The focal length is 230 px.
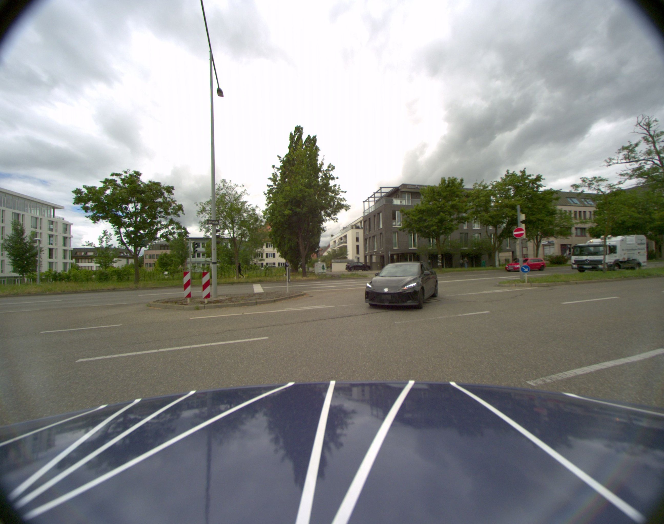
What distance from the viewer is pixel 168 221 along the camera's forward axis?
1786cm

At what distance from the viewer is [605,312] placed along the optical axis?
6.59 meters

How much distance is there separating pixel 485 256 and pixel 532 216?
15.3 m

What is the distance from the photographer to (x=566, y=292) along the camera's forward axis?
10058mm

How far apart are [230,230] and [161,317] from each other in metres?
10.8

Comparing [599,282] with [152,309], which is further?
[599,282]

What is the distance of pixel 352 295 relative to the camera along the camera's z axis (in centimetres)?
1079

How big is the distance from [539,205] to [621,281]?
1699cm

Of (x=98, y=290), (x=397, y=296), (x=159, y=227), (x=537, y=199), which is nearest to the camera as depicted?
(x=397, y=296)

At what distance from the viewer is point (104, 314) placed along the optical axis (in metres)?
8.59

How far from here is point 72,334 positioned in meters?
6.06

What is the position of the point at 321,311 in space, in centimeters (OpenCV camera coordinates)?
(-41, 162, 814)

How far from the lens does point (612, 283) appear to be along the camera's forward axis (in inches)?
496

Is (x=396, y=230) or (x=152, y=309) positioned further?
(x=396, y=230)

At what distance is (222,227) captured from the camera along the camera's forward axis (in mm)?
19390

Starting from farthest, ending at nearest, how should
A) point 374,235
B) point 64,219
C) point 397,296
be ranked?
point 64,219, point 374,235, point 397,296

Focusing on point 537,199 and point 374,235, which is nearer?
point 537,199

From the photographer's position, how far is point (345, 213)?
867 inches

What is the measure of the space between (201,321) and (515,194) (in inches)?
1448

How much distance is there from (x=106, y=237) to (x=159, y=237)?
12925 mm

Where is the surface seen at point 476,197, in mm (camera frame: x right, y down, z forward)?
(18439, -8576, 30022)

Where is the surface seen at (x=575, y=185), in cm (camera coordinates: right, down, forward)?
(1616, -530, 1554)

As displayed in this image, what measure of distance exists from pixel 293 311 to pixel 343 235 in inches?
2081
